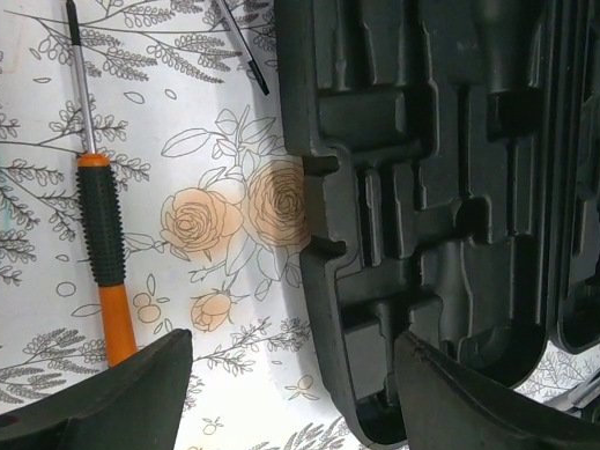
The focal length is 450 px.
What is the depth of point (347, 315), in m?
0.209
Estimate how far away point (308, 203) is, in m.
0.181
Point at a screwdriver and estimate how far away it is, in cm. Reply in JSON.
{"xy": [97, 201], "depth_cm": 15.2}
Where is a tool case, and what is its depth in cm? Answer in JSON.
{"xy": [480, 141], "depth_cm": 21.2}
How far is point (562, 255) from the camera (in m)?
0.250
